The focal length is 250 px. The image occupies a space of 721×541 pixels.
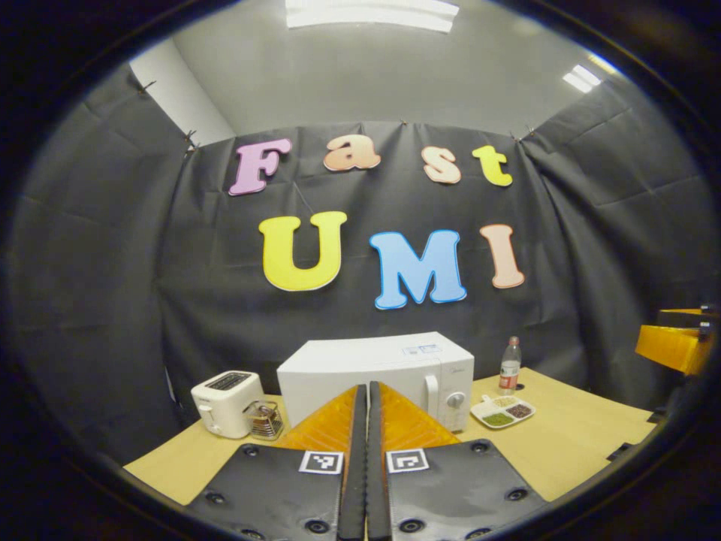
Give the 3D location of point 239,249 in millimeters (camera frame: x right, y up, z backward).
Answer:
(-484, 96, -876)

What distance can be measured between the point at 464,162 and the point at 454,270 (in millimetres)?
657

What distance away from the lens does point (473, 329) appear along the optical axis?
2.822ft

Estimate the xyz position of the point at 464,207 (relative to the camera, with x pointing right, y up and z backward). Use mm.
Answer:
(470, 325, -984)

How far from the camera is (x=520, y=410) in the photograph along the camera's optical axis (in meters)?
0.456

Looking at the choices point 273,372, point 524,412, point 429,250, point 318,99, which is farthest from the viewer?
point 318,99

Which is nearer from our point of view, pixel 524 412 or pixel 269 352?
pixel 524 412

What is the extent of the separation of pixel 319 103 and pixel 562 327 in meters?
2.906

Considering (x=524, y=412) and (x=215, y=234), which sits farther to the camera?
(x=215, y=234)

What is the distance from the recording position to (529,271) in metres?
0.909

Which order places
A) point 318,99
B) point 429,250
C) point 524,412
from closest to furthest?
point 524,412
point 429,250
point 318,99

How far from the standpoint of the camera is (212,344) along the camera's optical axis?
785 millimetres

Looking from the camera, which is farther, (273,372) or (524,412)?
(273,372)

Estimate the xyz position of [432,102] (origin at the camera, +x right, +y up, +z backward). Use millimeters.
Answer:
(720, 1922, -1769)

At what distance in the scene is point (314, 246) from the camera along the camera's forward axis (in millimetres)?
908

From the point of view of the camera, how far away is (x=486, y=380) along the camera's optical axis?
0.740m

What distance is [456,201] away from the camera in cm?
98.7

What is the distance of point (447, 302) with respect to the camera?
2.917 feet

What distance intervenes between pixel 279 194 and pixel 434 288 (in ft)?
2.579

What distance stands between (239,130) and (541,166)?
3047 millimetres

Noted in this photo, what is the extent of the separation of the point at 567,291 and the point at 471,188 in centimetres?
76.0

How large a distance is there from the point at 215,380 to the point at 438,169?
1.303 m

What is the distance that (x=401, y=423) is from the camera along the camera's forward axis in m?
0.091
